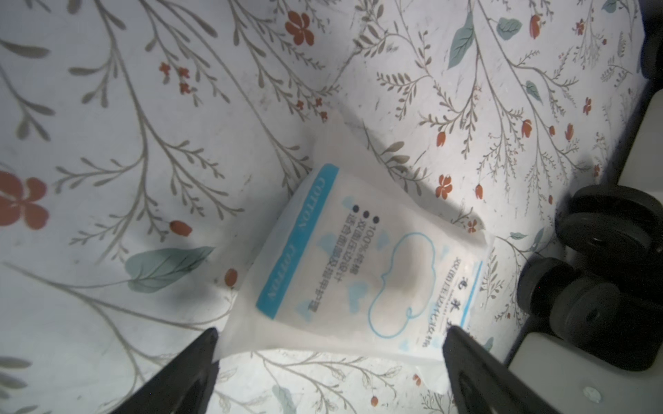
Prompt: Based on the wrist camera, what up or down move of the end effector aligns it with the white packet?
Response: 16mm up

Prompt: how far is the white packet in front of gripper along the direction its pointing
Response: 15mm

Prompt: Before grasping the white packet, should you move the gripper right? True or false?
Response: True

